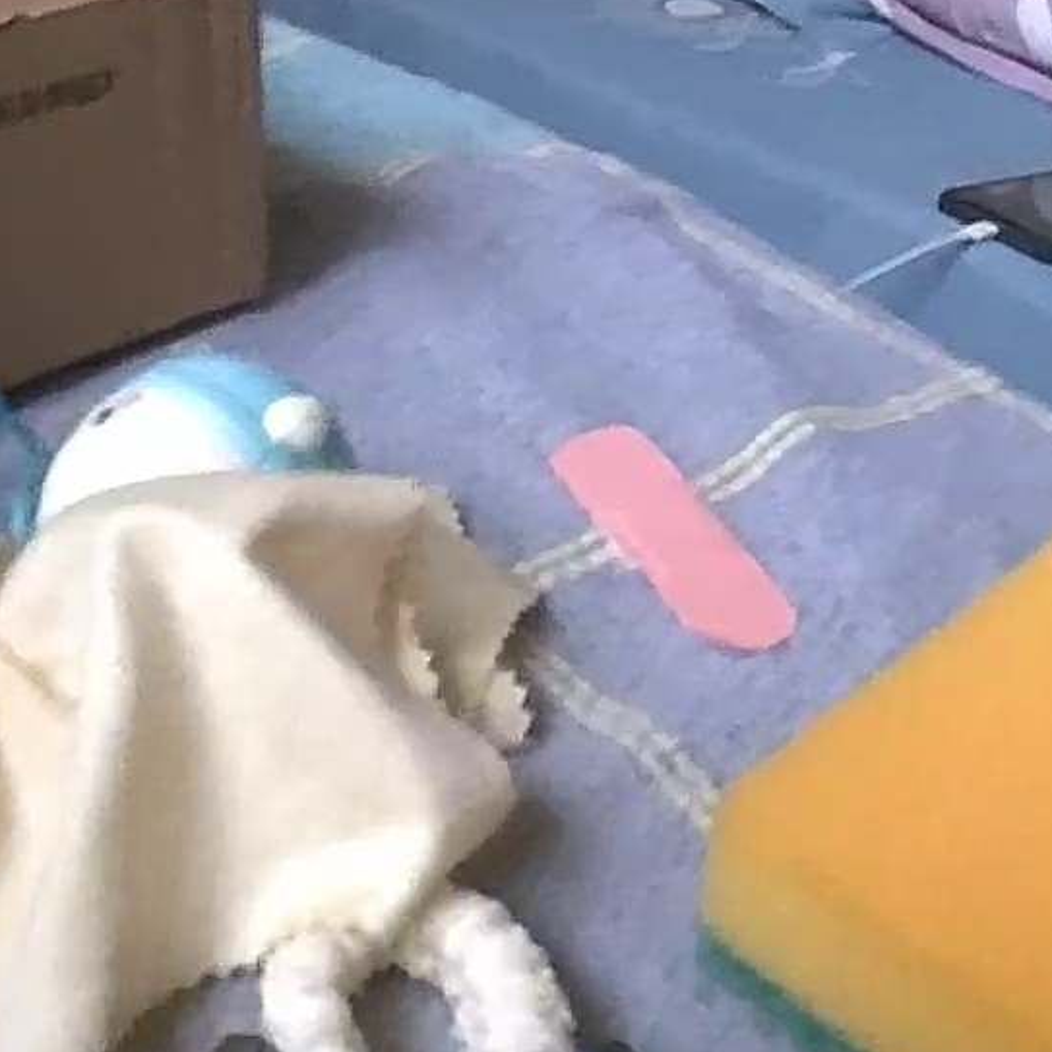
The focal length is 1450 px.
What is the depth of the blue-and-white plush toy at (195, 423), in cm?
21.0
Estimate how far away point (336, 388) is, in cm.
28.8
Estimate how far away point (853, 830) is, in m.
0.160
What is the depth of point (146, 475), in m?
0.195
